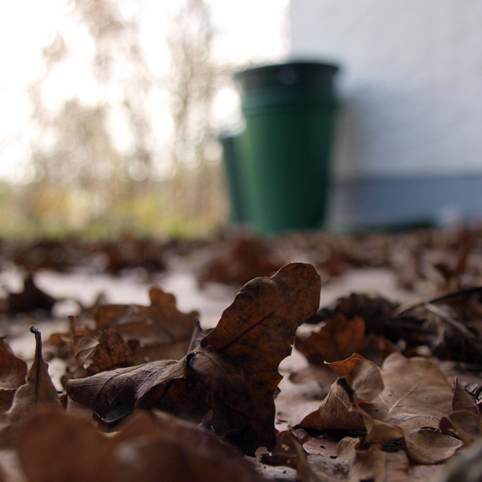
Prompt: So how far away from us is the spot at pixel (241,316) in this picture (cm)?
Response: 26.1 centimetres

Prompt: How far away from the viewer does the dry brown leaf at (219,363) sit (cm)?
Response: 25.9 centimetres

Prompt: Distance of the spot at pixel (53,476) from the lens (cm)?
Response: 23.2 centimetres

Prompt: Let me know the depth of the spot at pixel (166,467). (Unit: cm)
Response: 23.0 centimetres

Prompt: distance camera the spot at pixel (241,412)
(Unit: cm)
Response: 25.7 centimetres

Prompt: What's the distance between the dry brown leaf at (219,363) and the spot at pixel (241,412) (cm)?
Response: 1.6 centimetres

